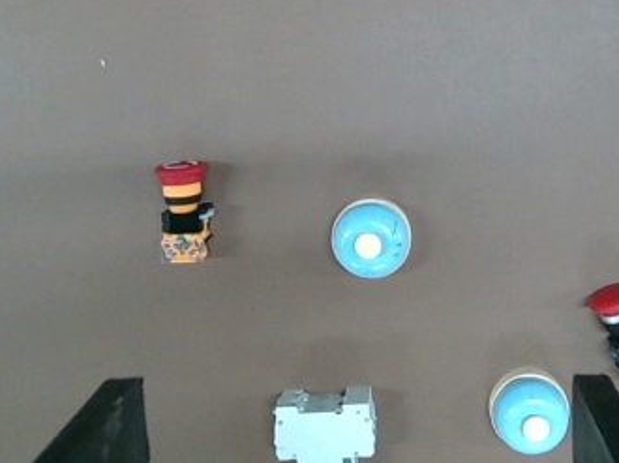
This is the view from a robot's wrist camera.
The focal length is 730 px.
### Is moving up or moving down in the wrist cam view what aims the gripper at the white breaker at (323,437)?
Options: down | up
down

### To get my fingers lined up with the white breaker at (323,437), which way and how far do I move sideways?
Options: right 4.9 cm | left 4.9 cm
left 4.9 cm

